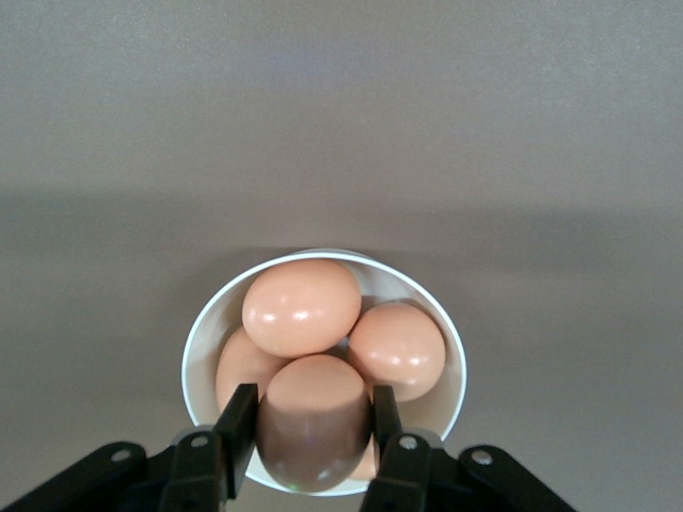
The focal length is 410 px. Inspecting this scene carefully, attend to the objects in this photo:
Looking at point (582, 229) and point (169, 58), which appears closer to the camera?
point (169, 58)

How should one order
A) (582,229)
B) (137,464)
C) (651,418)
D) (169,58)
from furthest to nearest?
(651,418) > (582,229) > (169,58) > (137,464)

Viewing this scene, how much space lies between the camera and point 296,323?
159mm

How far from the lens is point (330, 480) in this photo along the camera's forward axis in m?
0.136

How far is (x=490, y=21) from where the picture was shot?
17.0 centimetres

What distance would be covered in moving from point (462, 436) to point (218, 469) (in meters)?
0.171

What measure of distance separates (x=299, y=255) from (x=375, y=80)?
82 mm

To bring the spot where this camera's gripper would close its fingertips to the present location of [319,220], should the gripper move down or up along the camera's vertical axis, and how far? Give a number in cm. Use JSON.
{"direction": "up", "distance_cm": 7.7}

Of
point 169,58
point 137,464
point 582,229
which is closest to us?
point 137,464

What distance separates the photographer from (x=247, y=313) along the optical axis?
162 mm

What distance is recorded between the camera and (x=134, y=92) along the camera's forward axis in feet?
0.581

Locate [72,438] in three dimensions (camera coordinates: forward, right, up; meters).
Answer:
(0.233, -0.155, -0.103)

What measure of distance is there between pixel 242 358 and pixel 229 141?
0.314ft

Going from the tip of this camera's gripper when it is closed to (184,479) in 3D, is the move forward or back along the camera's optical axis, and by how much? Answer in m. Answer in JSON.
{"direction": "back", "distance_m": 0.068}

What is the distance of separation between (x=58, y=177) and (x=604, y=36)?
24.8 cm

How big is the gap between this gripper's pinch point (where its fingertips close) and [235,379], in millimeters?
37

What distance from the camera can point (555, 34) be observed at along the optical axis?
172mm

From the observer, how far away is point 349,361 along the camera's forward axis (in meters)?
0.173

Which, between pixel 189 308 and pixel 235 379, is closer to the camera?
pixel 235 379

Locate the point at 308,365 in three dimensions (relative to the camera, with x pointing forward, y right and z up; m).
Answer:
(0.155, -0.013, -0.040)

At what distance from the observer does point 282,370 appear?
157 mm

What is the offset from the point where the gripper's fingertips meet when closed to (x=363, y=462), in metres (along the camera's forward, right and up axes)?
(0.002, 0.019, -0.023)

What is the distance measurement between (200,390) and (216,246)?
2.61 inches

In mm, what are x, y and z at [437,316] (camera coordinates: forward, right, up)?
(172, 39, -24)

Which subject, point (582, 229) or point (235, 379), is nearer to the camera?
point (235, 379)

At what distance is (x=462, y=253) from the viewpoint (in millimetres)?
201
